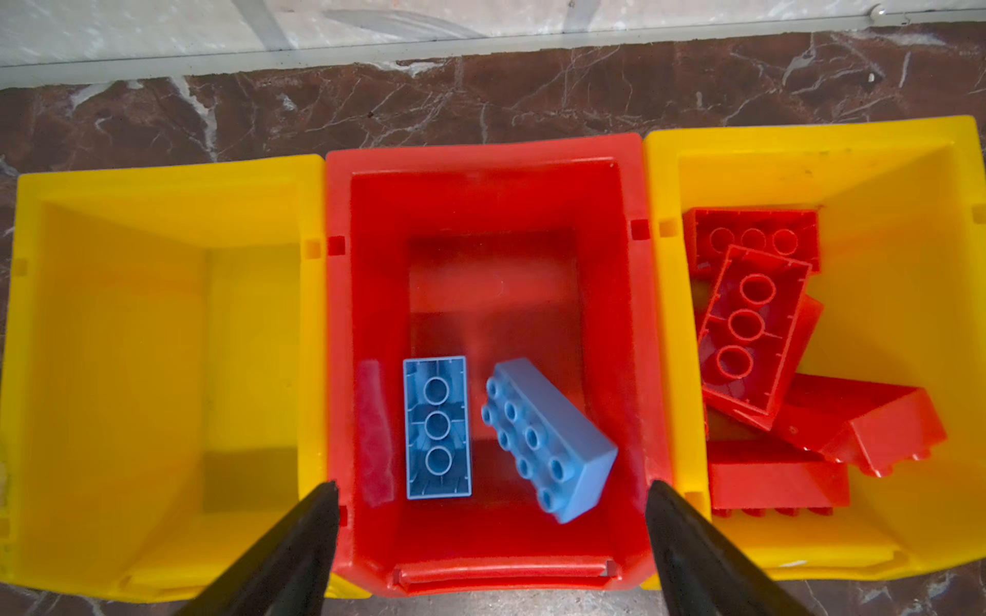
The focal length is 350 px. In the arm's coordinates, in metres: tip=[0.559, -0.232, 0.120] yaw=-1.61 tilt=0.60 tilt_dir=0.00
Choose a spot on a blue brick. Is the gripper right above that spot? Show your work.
Blue brick: pixel (563, 452)
Going straight down, the gripper lands at: (493, 429)
Offset right in the image ≈ 0.029 m
Offset up in the image ≈ 0.002 m
Image right, in the arm's axes = (cos(yaw), sin(yaw)) = (cos(-1.61), sin(-1.61)) = (-0.039, -0.999)
Image up, in the arm's axes = (-sin(yaw), cos(yaw)) = (0.999, -0.039)
Move = offset right × image right + offset up × image up = 0.029 × (-0.039, -0.999) + 0.002 × (0.999, -0.039) = (0.001, -0.029) m
New position = tip + move = (0.559, -0.232) + (0.001, -0.029) = (0.560, -0.261) m
Distance to move = √(0.001² + (-0.029)²) = 0.029 m
Lined up (within 0.02 m)? 0.029 ≥ 0.02, so no
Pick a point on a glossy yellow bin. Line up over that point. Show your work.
Glossy yellow bin: pixel (891, 180)
Going straight down, the gripper lands at: (493, 429)
Offset right in the image ≈ 0.169 m
Offset up in the image ≈ 0.105 m
Image right, in the arm's axes = (cos(yaw), sin(yaw)) = (cos(-1.61), sin(-1.61)) = (-0.039, -0.999)
Image up, in the arm's axes = (-sin(yaw), cos(yaw)) = (0.999, -0.039)
Move = offset right × image right + offset up × image up = 0.169 × (-0.039, -0.999) + 0.105 × (0.999, -0.039) = (0.098, -0.173) m
New position = tip + move = (0.559, -0.232) + (0.098, -0.173) = (0.657, -0.405) m
Distance to move = √(0.098² + (-0.173)²) = 0.199 m
Already lined up (within 0.02 m)? 0.199 ≥ 0.02, so no
